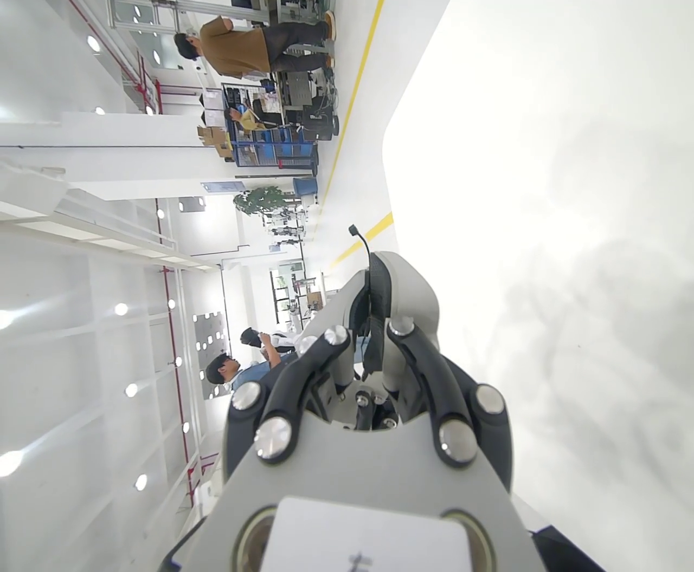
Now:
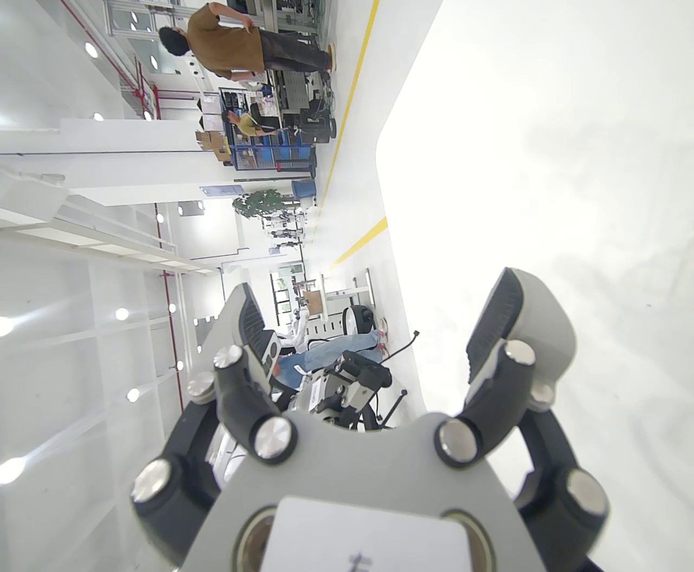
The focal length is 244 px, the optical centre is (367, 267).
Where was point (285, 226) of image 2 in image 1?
[286, 224]
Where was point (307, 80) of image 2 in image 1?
[311, 78]
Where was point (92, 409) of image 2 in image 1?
[90, 404]
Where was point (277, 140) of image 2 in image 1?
[279, 136]
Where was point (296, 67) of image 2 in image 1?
[300, 66]
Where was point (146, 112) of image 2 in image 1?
[148, 107]
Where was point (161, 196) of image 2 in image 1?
[162, 191]
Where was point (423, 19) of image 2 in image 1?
[429, 15]
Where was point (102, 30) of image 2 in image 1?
[104, 22]
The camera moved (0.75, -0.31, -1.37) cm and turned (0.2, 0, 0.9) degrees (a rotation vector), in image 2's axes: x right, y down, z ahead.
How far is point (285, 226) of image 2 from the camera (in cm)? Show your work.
Match in image 1: (286, 224)
Lens distortion: small
Without the rotation = (286, 224) rotated by (-0.2, 0, -0.9) degrees = (285, 226)
Disparity in x = 285 - 285 = 0 px, too small to triangulate
Depth: about 620.1 cm
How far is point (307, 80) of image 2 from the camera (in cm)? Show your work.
Match in image 1: (311, 78)
Lens distortion: small
Without the rotation = (311, 78) rotated by (-0.2, 0, -0.9) degrees = (308, 80)
Disparity in x = 308 - 307 = 1 px, too small to triangulate
Depth: about 336.7 cm
